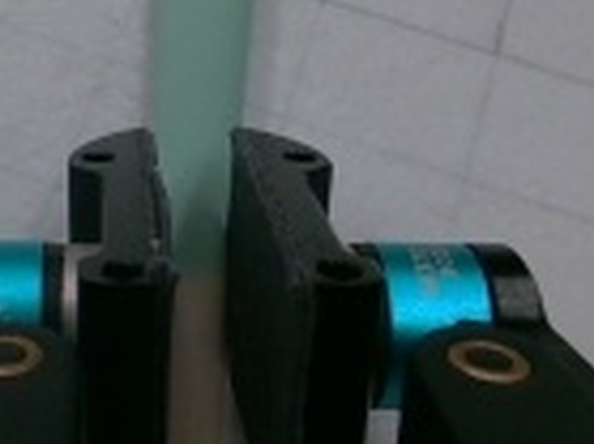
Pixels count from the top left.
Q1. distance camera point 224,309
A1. It's roughly 9.5 centimeters from the lens.

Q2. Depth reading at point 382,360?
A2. Estimated at 7.8 centimeters.

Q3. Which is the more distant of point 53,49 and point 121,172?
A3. I'd go with point 53,49.

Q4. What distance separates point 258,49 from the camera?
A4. I'd estimate 11.9 centimeters.

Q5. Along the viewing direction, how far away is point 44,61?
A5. 11.8 centimeters.

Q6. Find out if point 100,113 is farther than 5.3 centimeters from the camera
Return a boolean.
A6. true

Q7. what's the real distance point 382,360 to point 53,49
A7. I'd say 6.6 centimeters.

